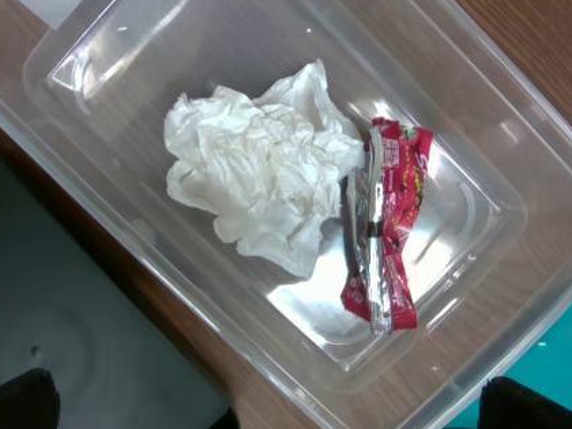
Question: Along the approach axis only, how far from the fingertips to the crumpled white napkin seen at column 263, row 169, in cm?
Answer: Close to 18.5 cm.

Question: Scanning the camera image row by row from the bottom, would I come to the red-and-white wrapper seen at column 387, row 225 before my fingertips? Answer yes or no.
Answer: No.

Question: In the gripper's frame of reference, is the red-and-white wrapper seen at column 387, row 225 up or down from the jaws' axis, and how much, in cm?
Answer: Move the gripper 4.3 cm down.

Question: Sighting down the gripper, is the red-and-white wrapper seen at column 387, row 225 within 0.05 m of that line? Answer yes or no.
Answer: No.

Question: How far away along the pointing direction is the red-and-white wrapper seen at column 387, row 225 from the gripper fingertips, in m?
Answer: Approximately 0.182 m.

